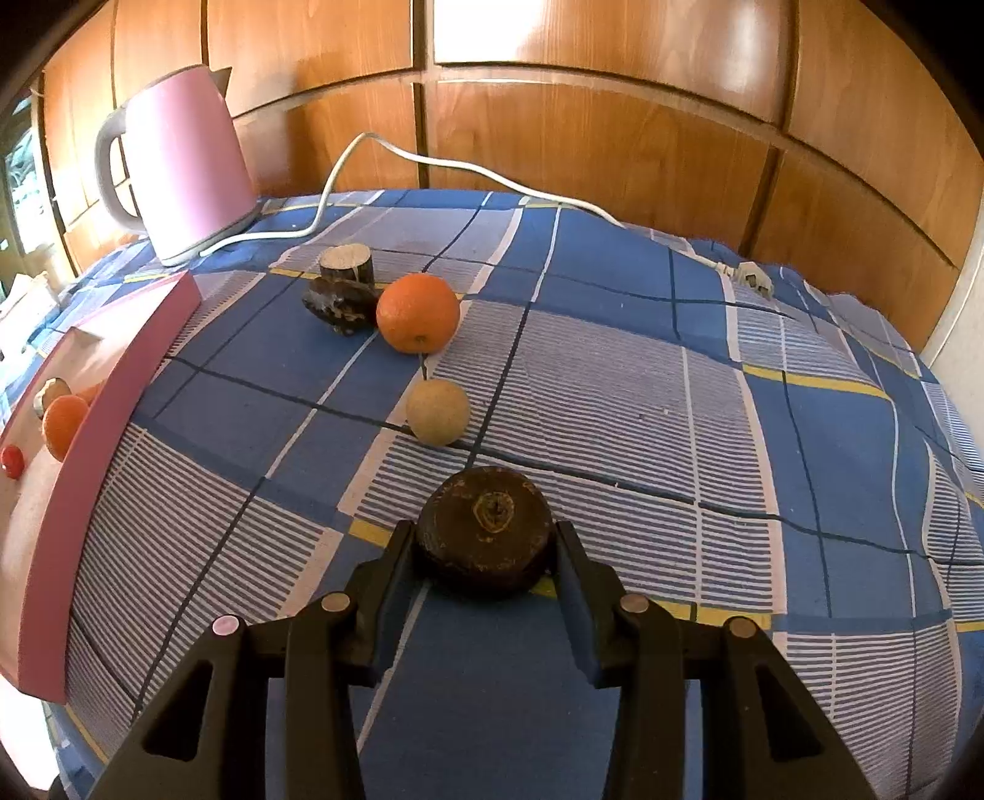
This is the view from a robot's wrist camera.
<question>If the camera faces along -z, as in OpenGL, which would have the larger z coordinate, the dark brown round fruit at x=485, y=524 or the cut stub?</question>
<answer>the dark brown round fruit</answer>
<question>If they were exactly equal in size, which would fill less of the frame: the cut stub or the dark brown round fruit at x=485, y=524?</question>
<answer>the cut stub</answer>
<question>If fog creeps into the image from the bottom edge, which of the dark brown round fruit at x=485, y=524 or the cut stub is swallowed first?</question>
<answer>the dark brown round fruit</answer>
